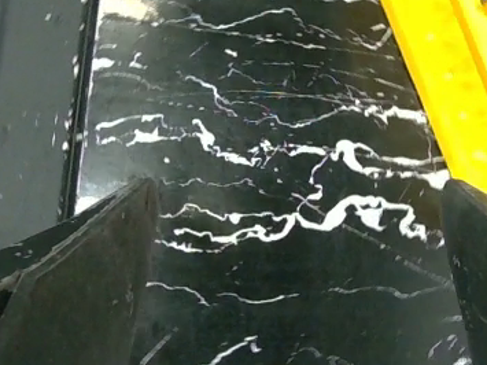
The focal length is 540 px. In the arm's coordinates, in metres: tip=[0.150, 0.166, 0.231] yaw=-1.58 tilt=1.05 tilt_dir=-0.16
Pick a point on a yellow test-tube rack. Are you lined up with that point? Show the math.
Yellow test-tube rack: at (486, 143)
Going straight down, the gripper lands at: (220, 202)
Error right in the picture ≈ 0.191 m
Error up in the picture ≈ 0.041 m
Picture right, in the arm's axes = (cos(yaw), sin(yaw)) = (cos(-1.58), sin(-1.58)) = (-0.009, -1.000)
Picture up, in the arm's axes = (-sin(yaw), cos(yaw)) = (1.000, -0.009)
Move = error right × picture right + error up × picture up = 0.191 × (-0.009, -1.000) + 0.041 × (1.000, -0.009) = (0.039, -0.191) m
Target = tip + move = (0.150, 0.166) + (0.039, -0.191) = (0.189, -0.025) m
Distance to move = √(0.039² + (-0.191)²) = 0.195 m
Lined up (within 0.02 m)? 0.195 ≥ 0.02, so no
